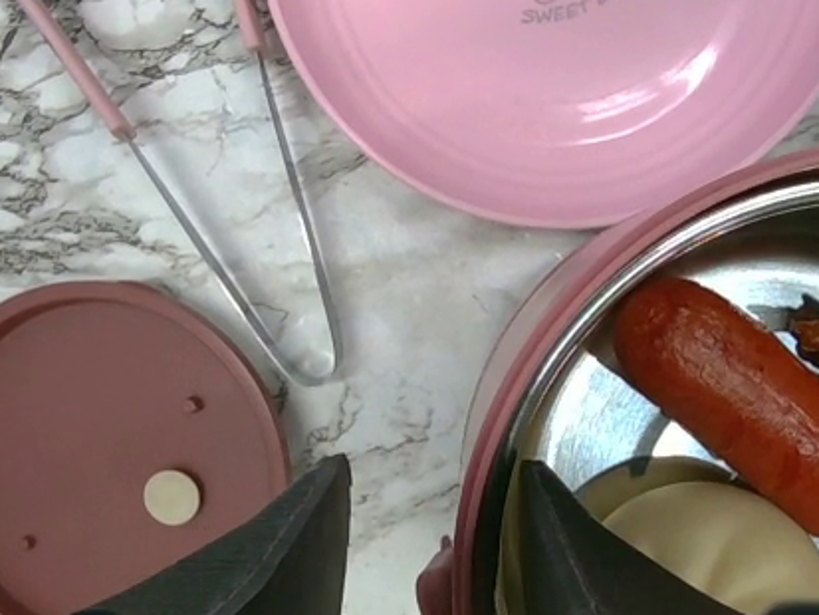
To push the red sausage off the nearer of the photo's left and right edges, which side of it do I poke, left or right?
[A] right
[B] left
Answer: [B] left
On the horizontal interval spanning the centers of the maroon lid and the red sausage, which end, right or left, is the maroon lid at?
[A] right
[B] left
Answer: [B] left
